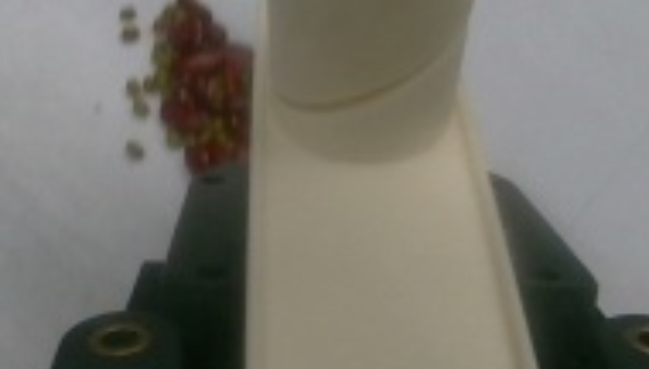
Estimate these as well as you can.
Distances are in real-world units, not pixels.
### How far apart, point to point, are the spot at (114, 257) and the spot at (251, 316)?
About 4.6 inches

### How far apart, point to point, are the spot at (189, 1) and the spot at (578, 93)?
About 5.2 inches

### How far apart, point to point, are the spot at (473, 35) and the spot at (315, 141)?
About 7.1 inches

